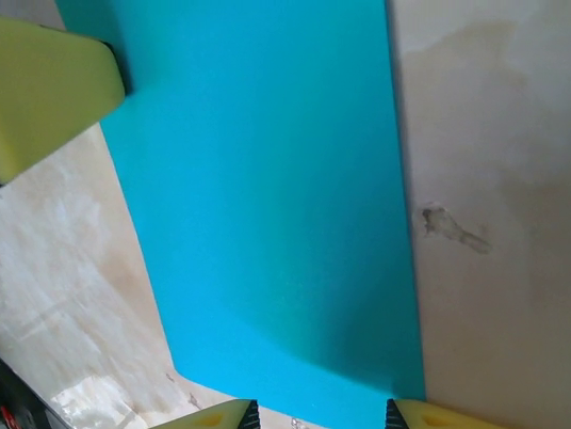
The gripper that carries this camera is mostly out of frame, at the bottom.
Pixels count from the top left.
* **left-right and up-down from the gripper axis to the teal paper at (253, 138):** Left: 1 in and up: 2 in
* **end effector approach distance the teal paper at (253, 138):** 1 in
